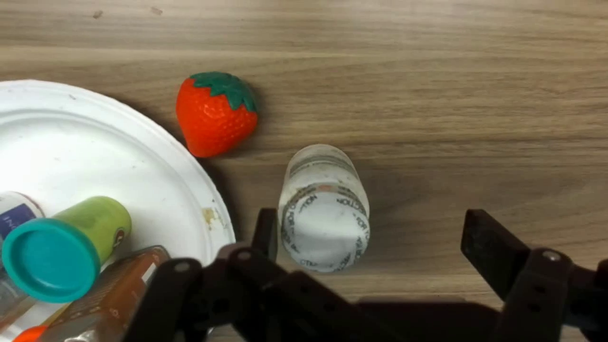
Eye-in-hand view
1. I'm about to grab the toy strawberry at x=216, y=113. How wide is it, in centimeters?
4.4 centimeters
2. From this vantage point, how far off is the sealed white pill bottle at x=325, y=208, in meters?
0.151 meters
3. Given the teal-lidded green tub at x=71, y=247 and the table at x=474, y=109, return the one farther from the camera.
The table
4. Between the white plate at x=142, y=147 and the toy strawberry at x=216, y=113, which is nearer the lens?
The toy strawberry
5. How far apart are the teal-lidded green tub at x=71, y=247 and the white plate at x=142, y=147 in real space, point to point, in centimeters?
6.7 centimeters
